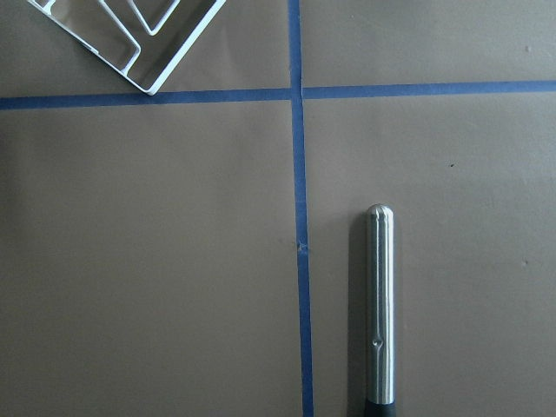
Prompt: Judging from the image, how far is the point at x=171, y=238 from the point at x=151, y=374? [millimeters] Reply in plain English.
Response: Between the point at x=171, y=238 and the point at x=151, y=374, the distance is 124 mm.

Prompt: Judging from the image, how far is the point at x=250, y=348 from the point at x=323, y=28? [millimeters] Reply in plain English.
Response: Between the point at x=250, y=348 and the point at x=323, y=28, the distance is 287 mm.

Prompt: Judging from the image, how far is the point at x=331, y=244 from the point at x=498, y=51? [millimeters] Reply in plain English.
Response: Between the point at x=331, y=244 and the point at x=498, y=51, the distance is 224 mm.

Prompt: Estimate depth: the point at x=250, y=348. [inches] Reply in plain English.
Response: The point at x=250, y=348 lies at roughly 14.3 in from the camera.

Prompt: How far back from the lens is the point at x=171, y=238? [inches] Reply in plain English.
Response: The point at x=171, y=238 has a depth from the camera of 13.8 in.

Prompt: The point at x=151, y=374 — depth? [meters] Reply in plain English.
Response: Looking through the camera, the point at x=151, y=374 is about 0.359 m away.

